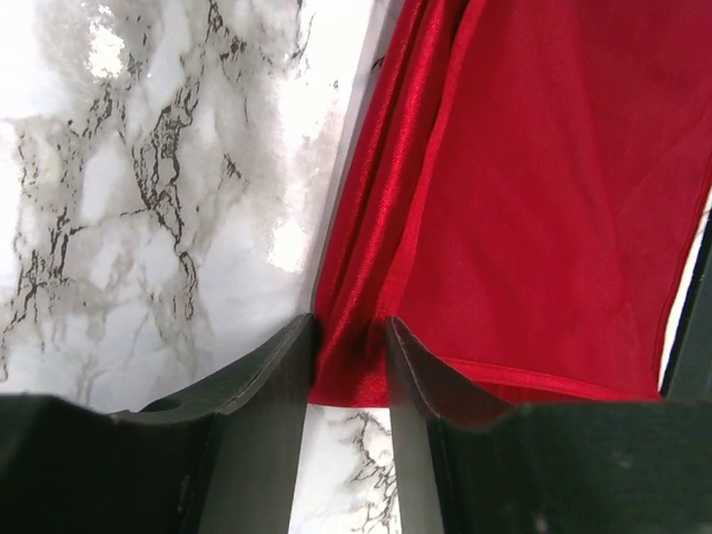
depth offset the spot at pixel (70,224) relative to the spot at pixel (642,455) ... 85 mm
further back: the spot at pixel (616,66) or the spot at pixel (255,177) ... the spot at pixel (616,66)
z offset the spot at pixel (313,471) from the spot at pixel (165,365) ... 33 mm
